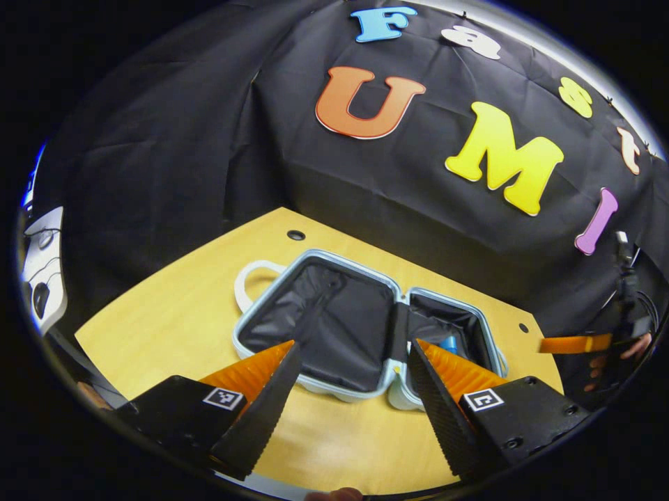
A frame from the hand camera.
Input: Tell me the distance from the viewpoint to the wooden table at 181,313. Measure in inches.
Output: about 11.1in
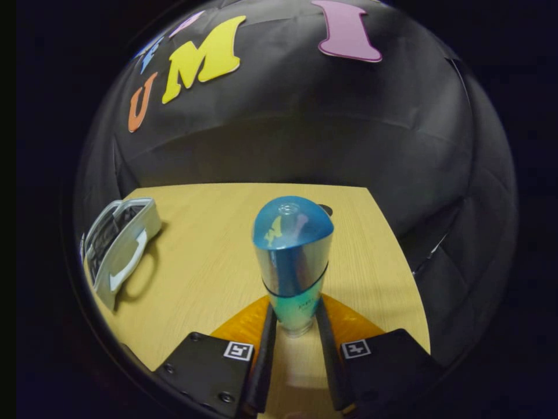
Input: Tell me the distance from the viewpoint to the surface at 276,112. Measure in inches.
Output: about 18.9in
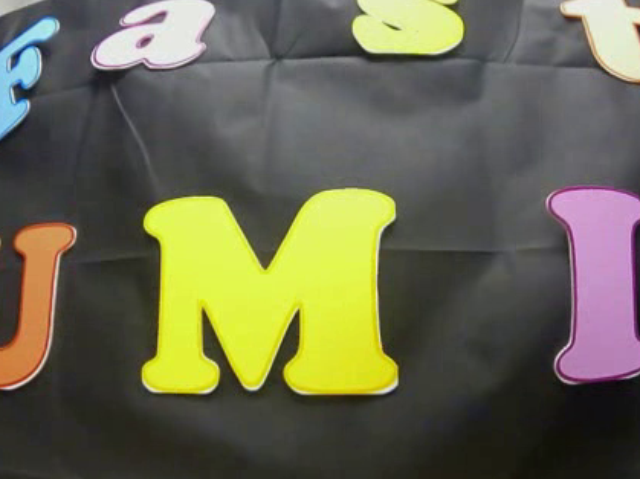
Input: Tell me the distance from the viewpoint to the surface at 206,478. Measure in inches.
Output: about 21.6in
